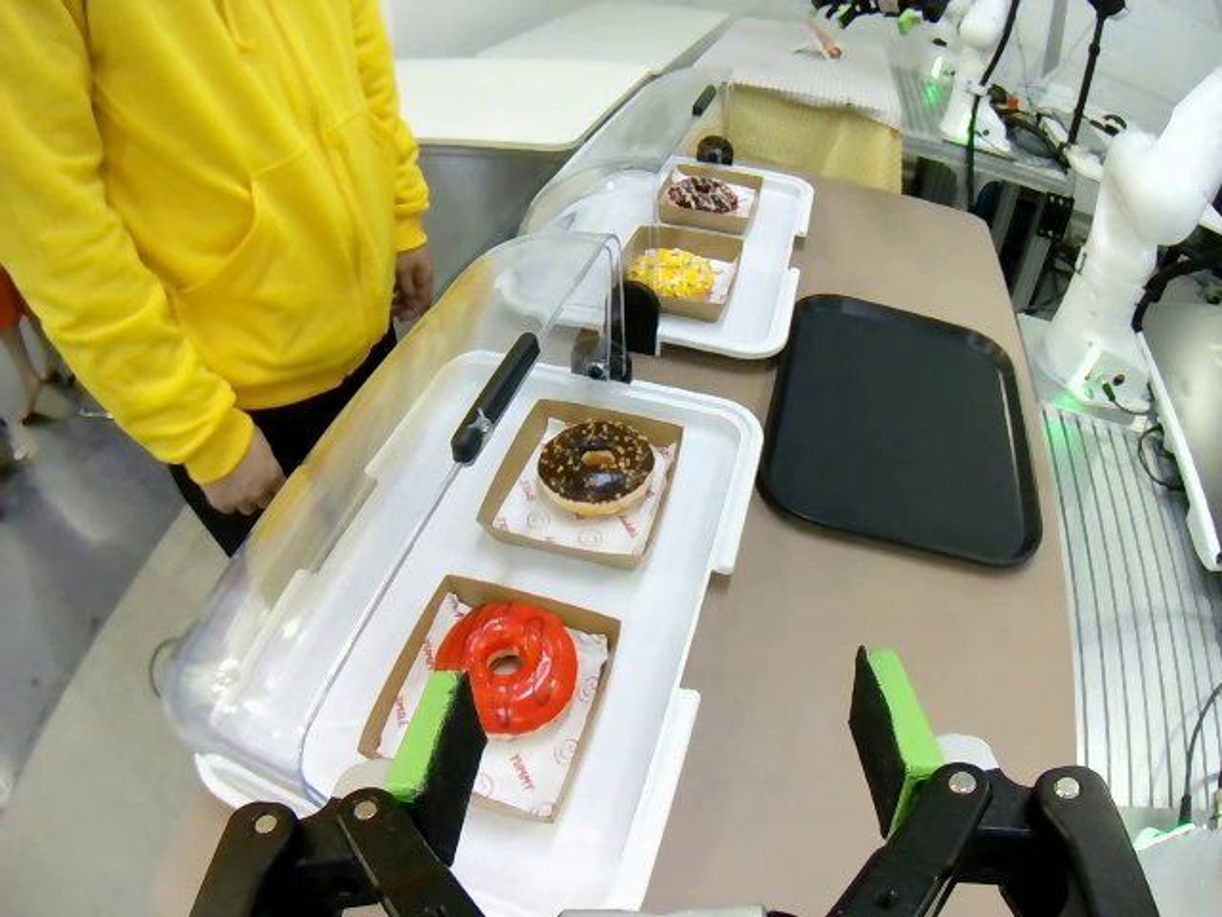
(1) Quick check: is the chocolate donut seen at (596, 467) less than 0.04 metres wide?
Solution: No.
(2) which direction does the black tray seen at (898, 430) have to move sideways to be centered in the pic?
Solution: Left.
(3) What horizontal direction, left or right, takes the black tray seen at (898, 430) to the chocolate donut seen at (596, 467) in this picture?
Solution: Left.
(4) Someone wants to drag the black tray seen at (898, 430) to the red donut seen at (524, 698). Do they drag it right or left in the picture?
Solution: Left.
(5) in the photo, does the chocolate donut seen at (596, 467) have to go down or up to get to the red donut seen at (524, 698)?
Solution: Down.
(6) i need to know: does the red donut seen at (524, 698) go farther from the camera or closer to the camera when it's moved to the black tray seen at (898, 430)?
Solution: Farther.
(7) To get to the red donut seen at (524, 698), what vertical direction in the photo does the black tray seen at (898, 430) need to move in?
Solution: Down.
